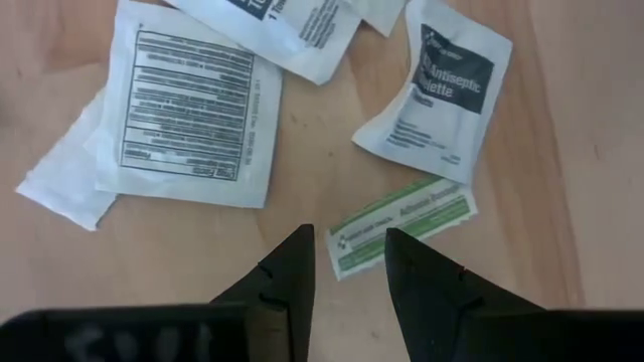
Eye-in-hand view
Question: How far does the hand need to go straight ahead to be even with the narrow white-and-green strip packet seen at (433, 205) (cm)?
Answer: 1.6 centimeters

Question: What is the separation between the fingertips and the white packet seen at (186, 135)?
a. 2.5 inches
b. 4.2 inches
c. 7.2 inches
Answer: a

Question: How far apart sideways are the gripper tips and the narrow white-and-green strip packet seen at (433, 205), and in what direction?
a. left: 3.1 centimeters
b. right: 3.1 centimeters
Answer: b

